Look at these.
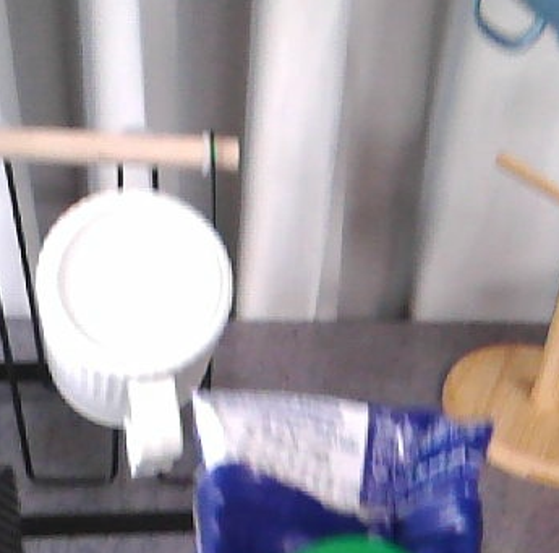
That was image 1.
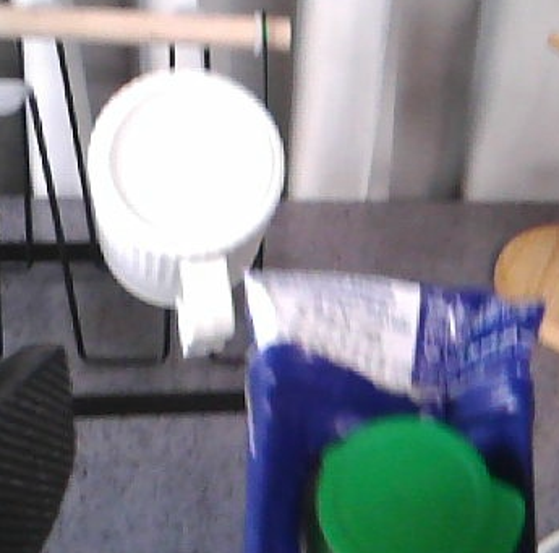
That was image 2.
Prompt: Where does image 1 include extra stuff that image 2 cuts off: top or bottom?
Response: top

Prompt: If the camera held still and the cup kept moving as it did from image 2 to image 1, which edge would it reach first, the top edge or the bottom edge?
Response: the bottom edge

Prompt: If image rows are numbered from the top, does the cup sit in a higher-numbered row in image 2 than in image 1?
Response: no

